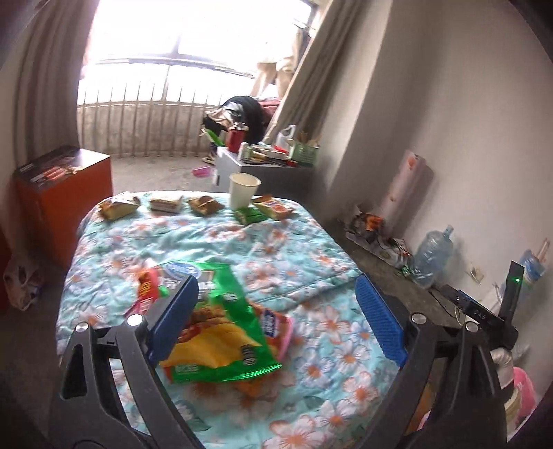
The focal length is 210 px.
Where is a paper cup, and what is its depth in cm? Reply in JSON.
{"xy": [244, 184], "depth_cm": 53.4}
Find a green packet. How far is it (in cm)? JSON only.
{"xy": [221, 345], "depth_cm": 21.2}
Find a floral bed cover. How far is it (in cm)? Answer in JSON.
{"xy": [335, 376], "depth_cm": 24.4}
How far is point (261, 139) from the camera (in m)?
1.594
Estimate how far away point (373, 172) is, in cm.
169.6
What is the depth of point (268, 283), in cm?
36.7
